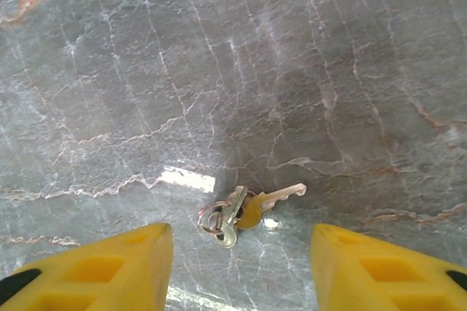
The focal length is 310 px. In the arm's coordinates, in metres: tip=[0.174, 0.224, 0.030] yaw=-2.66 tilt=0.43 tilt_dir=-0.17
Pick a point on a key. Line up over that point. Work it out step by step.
Key: at (257, 211)
Going straight down, the gripper lands at: (255, 215)
Gap right in the image ≈ 0.000 m
Gap up in the image ≈ 0.002 m
Image right, in the arm's axes = (cos(yaw), sin(yaw)) = (cos(-2.66), sin(-2.66)) = (-0.886, -0.463)
Image up, in the arm's axes = (-sin(yaw), cos(yaw)) = (0.463, -0.886)
Move = gap right × image right + gap up × image up = 0.000 × (-0.886, -0.463) + 0.002 × (0.463, -0.886) = (0.001, -0.002) m
Goal = tip + move = (0.174, 0.224) + (0.001, -0.002) = (0.175, 0.222) m
Distance to move = √(0.001² + (-0.002)²) = 0.002 m
Already lined up (within 0.02 m)? 0.002 < 0.02, so yes
